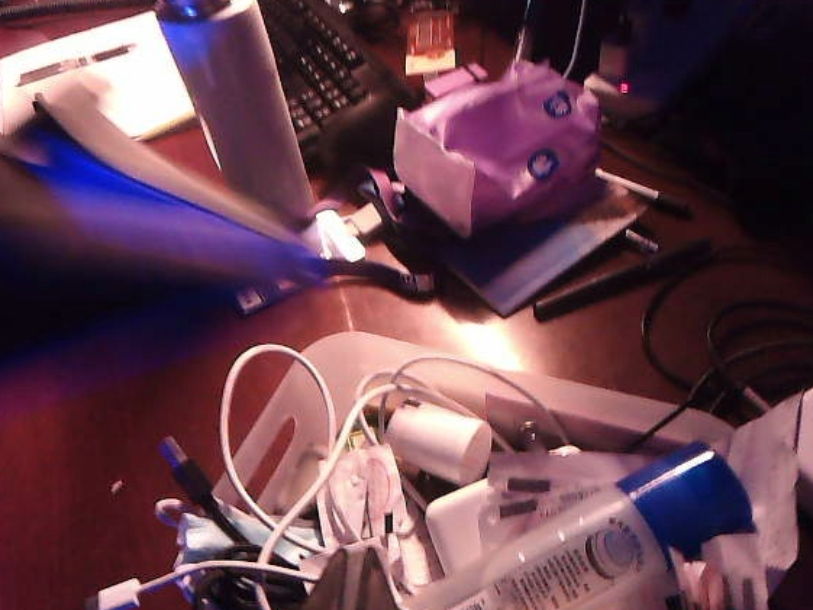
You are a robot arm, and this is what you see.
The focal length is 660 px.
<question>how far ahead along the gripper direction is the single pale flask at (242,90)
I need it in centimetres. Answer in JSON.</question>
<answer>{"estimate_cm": 39.7}</answer>
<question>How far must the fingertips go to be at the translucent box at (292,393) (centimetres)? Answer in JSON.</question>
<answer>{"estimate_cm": 24.8}</answer>
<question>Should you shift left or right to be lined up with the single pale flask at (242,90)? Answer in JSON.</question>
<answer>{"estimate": "left"}</answer>
